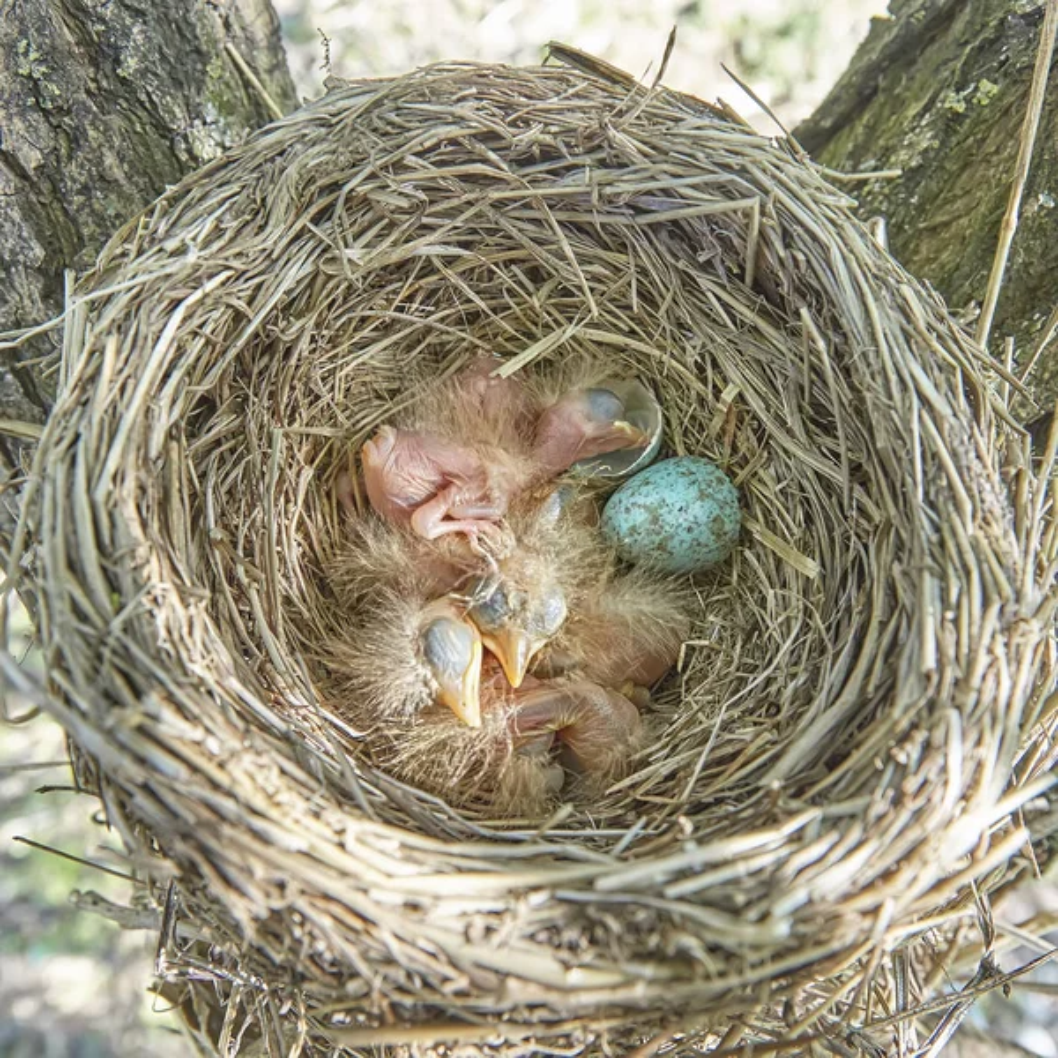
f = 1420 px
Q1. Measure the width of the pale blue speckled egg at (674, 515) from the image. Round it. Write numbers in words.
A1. One inch.

